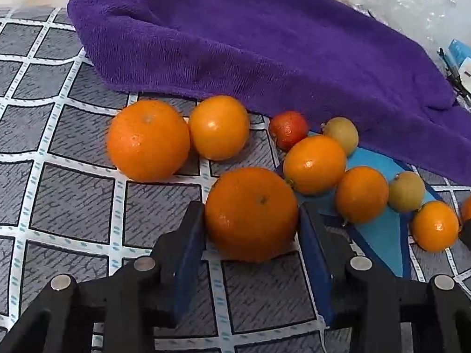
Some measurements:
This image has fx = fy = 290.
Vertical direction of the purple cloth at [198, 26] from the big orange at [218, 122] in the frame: up
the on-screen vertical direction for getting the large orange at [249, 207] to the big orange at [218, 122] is up
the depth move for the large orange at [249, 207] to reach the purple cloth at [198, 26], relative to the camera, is farther
